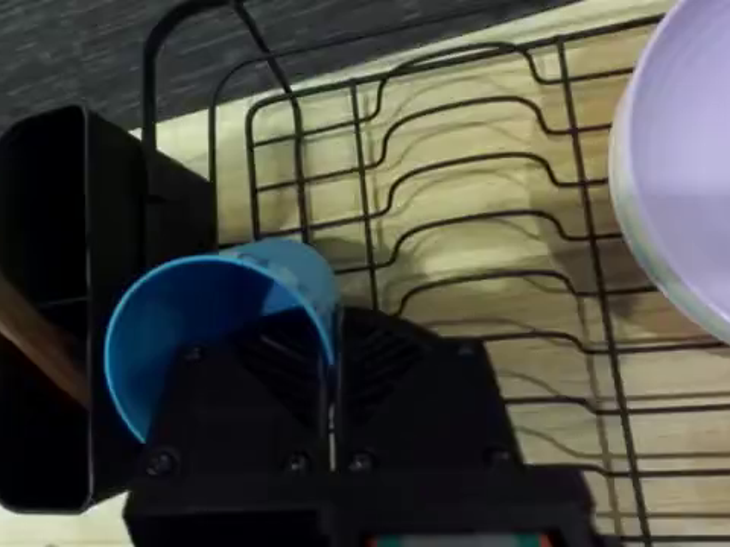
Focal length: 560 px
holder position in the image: x=58, y=304
